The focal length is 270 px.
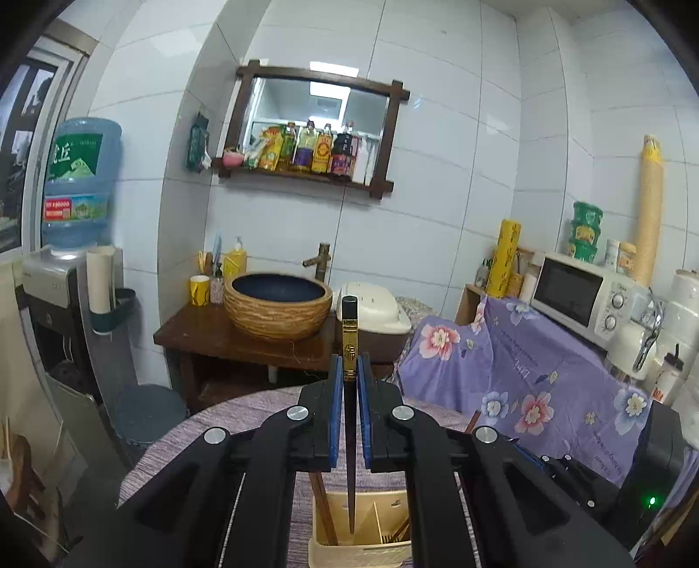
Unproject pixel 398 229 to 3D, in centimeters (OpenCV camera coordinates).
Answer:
(21.8, -28.5, 116.7)

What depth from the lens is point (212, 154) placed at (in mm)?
910

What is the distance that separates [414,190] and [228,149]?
827 mm

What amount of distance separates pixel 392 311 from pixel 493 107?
1.249 metres

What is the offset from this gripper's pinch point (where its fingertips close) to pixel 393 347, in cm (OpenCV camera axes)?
(13.3, 12.9, 66.4)

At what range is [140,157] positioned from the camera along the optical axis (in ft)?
1.851

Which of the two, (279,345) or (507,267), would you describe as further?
(507,267)

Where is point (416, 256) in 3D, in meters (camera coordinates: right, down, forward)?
(0.312, -0.171, 1.219)

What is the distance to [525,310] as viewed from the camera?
2.906 ft

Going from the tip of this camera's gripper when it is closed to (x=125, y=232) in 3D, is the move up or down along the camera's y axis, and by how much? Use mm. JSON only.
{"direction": "up", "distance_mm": 232}

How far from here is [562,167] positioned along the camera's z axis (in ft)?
2.690

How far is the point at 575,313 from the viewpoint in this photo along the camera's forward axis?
70.1cm

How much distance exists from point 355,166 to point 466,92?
2.516 ft

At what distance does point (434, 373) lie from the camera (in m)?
0.799

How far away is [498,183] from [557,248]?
1.559 ft

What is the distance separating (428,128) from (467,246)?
609 mm

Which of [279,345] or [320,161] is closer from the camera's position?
[279,345]

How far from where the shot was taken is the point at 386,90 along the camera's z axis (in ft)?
3.020

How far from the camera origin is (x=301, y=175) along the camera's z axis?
3.132 ft

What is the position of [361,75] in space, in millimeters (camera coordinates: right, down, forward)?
(54, -986, 917)

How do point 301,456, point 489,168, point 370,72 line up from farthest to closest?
point 489,168
point 370,72
point 301,456

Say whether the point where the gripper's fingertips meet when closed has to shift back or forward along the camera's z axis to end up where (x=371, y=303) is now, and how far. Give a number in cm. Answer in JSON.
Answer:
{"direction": "forward", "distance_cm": 64.4}

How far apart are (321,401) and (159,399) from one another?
0.977 meters

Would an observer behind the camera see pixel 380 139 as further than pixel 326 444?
Yes

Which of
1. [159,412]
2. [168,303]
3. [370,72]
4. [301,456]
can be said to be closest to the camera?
[301,456]

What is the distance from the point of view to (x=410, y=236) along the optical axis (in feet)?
3.884

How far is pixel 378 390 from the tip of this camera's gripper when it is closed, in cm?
3.7
